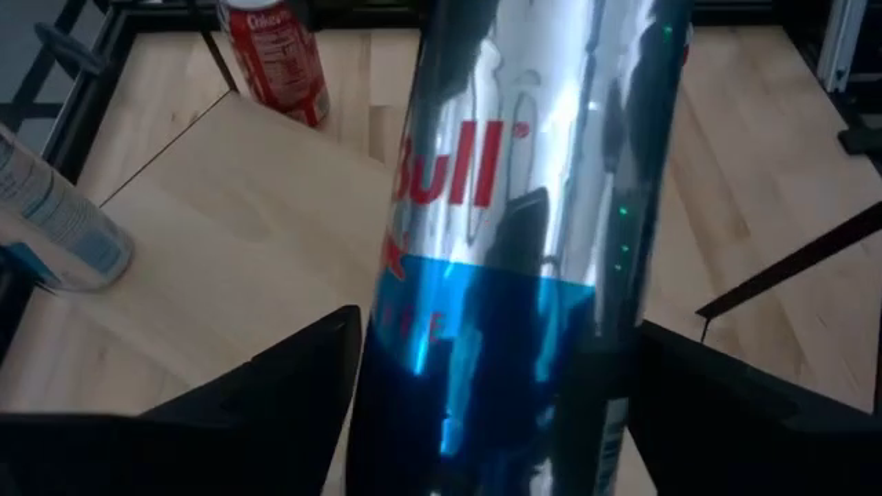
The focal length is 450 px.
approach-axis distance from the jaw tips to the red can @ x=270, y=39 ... 10.2 inches
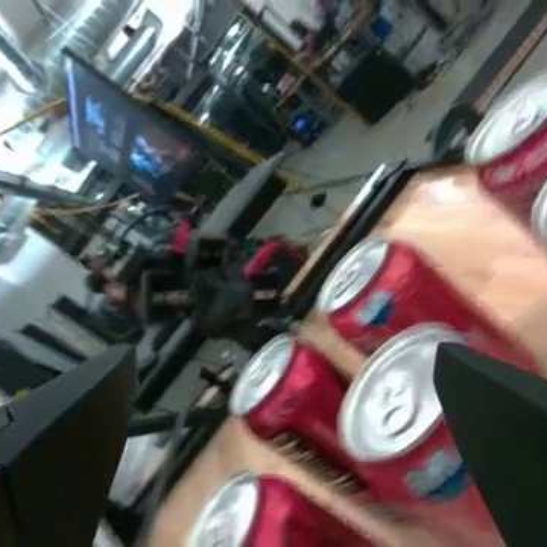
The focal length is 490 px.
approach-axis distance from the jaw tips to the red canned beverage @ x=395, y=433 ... 1.5 inches
